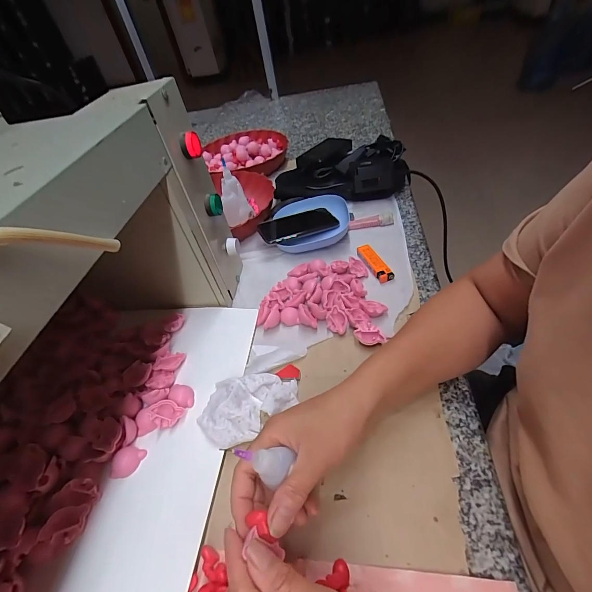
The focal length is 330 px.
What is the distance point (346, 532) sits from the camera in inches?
11.02

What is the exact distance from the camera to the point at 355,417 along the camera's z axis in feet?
0.871

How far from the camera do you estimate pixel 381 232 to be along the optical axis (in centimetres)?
55.4

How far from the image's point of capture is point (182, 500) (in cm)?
33.8

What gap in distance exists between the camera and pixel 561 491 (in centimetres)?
21.7

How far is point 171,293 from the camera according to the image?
453 mm

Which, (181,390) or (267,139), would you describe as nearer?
(181,390)

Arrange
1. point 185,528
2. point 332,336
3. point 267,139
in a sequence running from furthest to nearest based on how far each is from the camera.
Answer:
point 267,139 → point 332,336 → point 185,528

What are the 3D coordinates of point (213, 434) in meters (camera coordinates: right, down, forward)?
(-0.086, 0.143, 0.338)

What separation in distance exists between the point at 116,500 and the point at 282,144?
2.671ft

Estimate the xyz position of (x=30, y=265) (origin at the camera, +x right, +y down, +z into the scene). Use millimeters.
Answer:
(-158, -18, 194)

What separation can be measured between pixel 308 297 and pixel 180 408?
21.6cm

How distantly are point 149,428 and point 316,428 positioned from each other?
210 mm

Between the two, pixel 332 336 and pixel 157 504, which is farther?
pixel 332 336

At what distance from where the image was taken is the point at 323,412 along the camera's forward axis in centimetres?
26.8

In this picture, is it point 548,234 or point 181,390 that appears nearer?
point 548,234

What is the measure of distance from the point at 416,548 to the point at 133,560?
255 mm

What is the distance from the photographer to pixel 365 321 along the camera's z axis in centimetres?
42.4

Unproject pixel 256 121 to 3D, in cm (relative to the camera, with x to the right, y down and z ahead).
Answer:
(-13.9, -61.6, 115.0)

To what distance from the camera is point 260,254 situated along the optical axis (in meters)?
0.574

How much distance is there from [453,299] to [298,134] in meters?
0.787

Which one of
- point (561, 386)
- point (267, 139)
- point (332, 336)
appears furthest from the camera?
point (267, 139)

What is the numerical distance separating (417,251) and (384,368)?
0.913 feet
